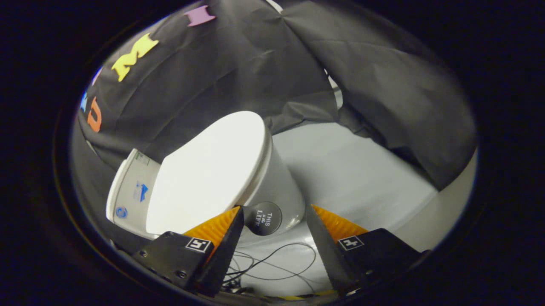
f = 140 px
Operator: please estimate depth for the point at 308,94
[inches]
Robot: Around 30.1 in.
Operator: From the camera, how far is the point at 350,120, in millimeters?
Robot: Looks like 645 mm.
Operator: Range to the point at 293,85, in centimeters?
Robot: It's 73.2 cm away.
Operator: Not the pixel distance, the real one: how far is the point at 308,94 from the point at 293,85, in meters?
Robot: approx 0.117 m
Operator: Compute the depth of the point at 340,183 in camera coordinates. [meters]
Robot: Estimated at 0.494 m.
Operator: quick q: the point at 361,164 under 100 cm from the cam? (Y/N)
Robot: Y
